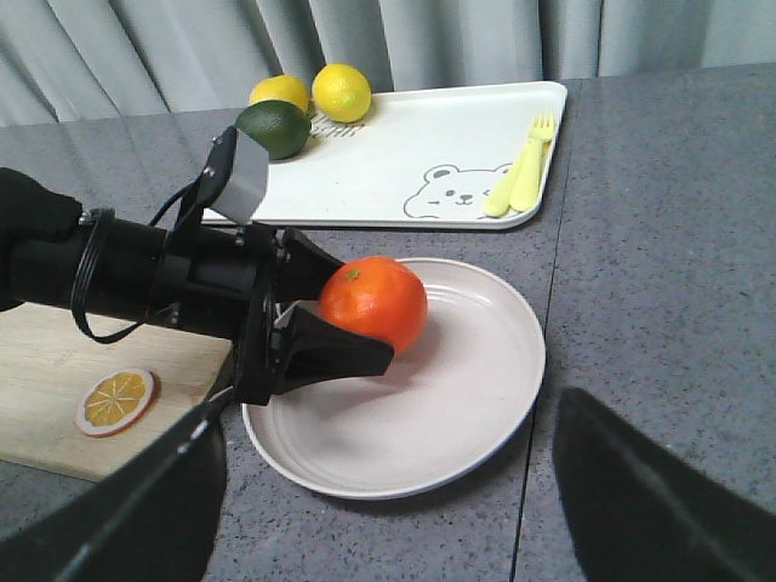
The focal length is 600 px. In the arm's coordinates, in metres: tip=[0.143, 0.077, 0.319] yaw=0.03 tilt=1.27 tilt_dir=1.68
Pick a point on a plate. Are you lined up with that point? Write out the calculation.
Plate: pixel (485, 401)
Spot straight below the gripper: below the image
Error right in the image: about 0.006 m
Error up in the image: about 0.168 m
Image right, in the arm's axes = (cos(yaw), sin(yaw)) = (cos(0.03), sin(0.03)) = (1.000, 0.030)
Image up, in the arm's axes = (-sin(yaw), cos(yaw)) = (-0.030, 1.000)
Move = error right * image right + error up * image up = 0.006 * (1.000, 0.030) + 0.168 * (-0.030, 1.000) = (0.001, 0.168) m
Target = tip + move = (0.143, 0.077) + (0.001, 0.168) = (0.144, 0.245) m
Distance to move = sqrt(0.001^2 + 0.168^2) = 0.168 m
Lined up (within 0.02 m)? 0.168 >= 0.02, so no
